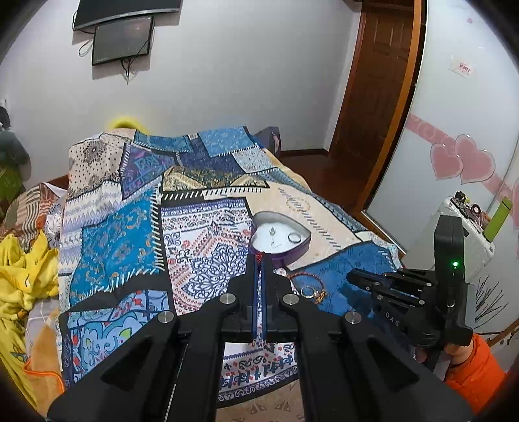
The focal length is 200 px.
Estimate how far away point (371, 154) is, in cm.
168.2
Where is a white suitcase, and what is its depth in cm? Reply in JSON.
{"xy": [420, 246], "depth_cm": 70.0}
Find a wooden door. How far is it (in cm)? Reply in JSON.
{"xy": [372, 81], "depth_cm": 140.5}
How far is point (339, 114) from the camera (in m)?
1.910
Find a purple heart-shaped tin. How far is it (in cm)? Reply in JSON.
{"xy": [299, 251], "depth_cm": 30.0}
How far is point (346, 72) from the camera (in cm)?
160.7
